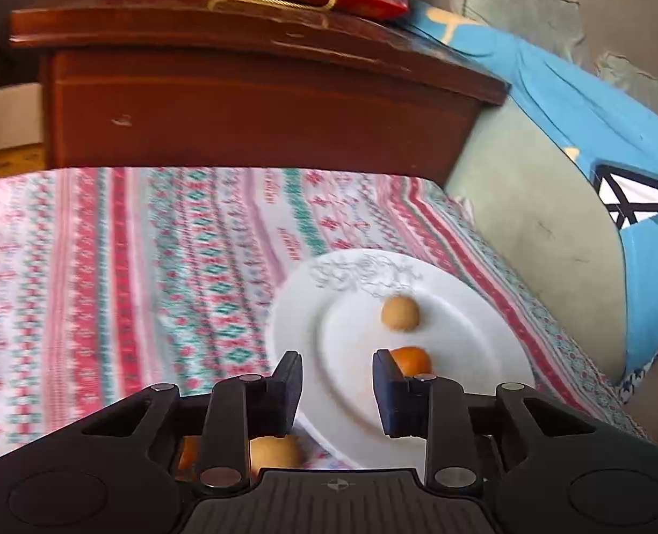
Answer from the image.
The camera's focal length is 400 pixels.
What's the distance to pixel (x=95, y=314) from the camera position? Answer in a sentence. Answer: From the look of it, pixel (x=95, y=314) is 235 mm from the camera.
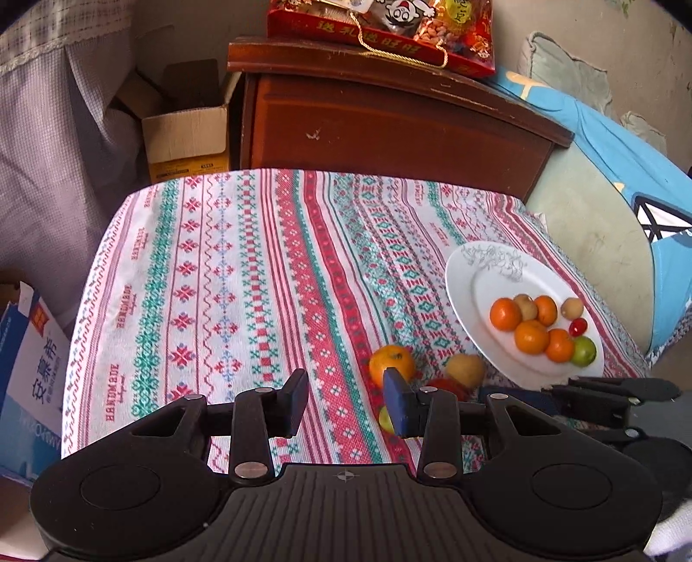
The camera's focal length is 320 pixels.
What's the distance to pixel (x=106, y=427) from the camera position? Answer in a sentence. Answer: From the look of it, pixel (x=106, y=427) is 149 mm from the camera.
